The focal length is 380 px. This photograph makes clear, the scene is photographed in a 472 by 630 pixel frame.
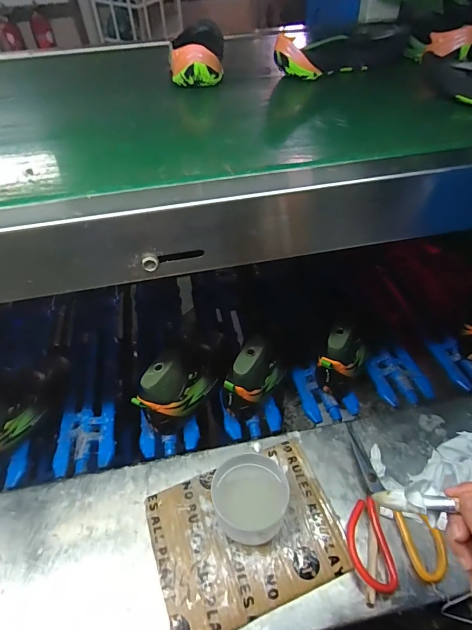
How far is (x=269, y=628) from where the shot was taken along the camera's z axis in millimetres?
439

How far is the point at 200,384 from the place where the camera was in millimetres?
653

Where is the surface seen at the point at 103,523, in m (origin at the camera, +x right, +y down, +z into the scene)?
(-0.180, 0.283, 0.516)

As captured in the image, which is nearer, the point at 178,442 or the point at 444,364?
the point at 178,442

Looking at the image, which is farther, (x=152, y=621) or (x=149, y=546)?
(x=149, y=546)

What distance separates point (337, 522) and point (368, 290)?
0.692 meters

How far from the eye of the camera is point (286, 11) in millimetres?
1401

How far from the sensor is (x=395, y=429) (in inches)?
24.23

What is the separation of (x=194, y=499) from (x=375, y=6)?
1.107 m

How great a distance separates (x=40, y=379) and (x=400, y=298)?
0.825m

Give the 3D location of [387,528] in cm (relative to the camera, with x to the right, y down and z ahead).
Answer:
(20.4, 28.8, 51.3)

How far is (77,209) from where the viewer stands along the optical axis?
0.352 metres

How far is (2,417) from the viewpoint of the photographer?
23.24 inches

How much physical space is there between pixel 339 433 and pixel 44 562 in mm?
448

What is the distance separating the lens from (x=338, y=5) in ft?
3.213

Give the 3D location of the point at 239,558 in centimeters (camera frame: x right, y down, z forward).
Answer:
(0.4, 30.4, 47.6)

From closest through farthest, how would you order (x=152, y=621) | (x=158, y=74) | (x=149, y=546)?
(x=152, y=621) → (x=149, y=546) → (x=158, y=74)

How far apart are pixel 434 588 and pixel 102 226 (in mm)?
564

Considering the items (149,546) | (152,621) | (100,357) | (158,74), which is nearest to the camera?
(152,621)

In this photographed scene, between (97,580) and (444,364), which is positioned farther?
(444,364)

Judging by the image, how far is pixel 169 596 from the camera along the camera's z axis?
449 millimetres

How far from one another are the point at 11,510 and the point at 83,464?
0.112m

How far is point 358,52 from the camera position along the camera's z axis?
64.0cm
